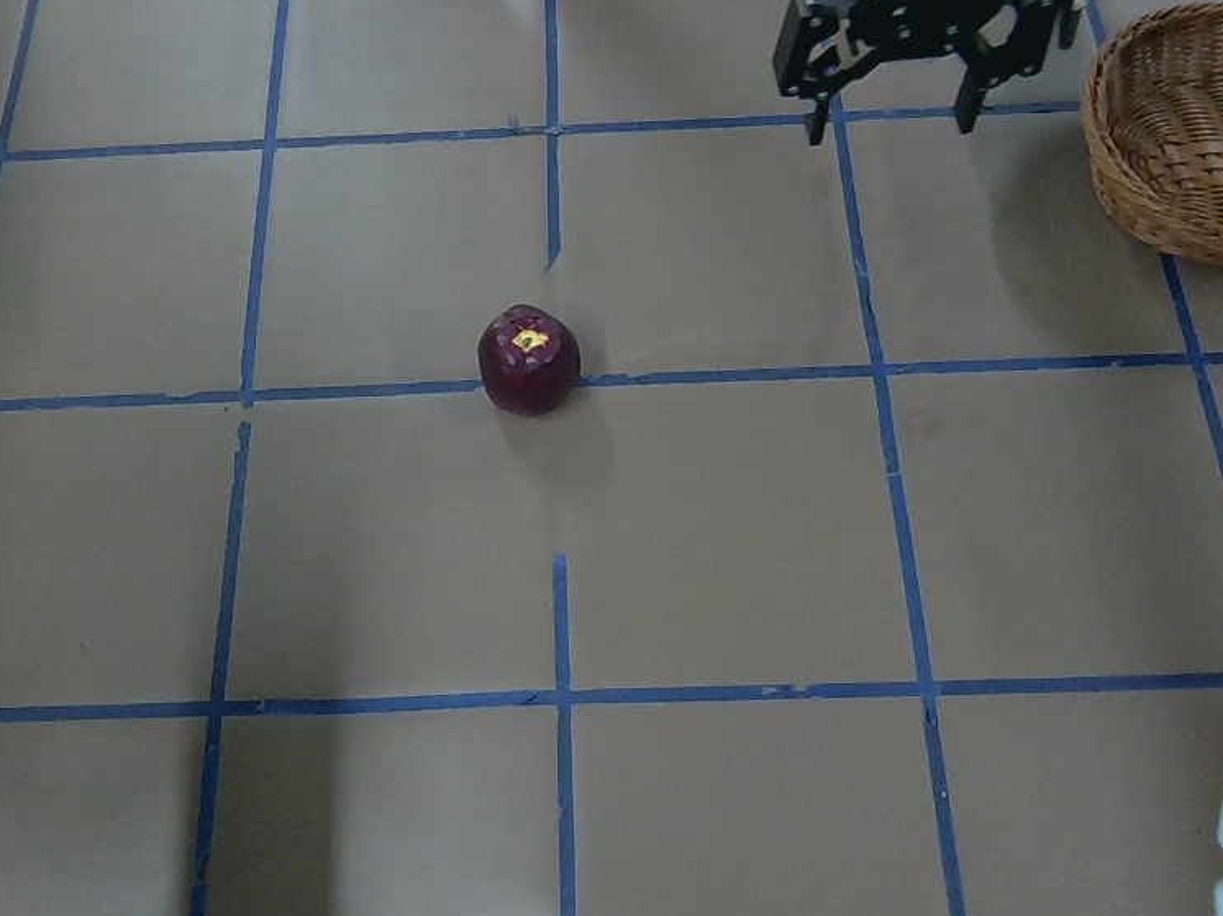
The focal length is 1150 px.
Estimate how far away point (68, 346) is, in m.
0.921
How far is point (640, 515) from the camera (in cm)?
83.6
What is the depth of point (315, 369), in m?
0.902
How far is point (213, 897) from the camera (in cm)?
74.6
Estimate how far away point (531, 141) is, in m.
0.981
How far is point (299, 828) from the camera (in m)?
0.761
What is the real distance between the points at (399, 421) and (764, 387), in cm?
28.0
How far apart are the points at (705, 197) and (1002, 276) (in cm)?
24.2
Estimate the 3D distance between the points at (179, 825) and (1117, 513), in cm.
68.8
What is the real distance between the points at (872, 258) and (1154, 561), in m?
0.300
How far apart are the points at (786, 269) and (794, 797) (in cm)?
40.0
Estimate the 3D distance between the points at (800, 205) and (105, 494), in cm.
59.5
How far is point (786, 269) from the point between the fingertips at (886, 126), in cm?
21.9
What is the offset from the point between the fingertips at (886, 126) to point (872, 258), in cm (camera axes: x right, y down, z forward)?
5.4, 5.5, 20.8
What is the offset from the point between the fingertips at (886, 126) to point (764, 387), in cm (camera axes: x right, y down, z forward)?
-4.0, 15.8, 16.9
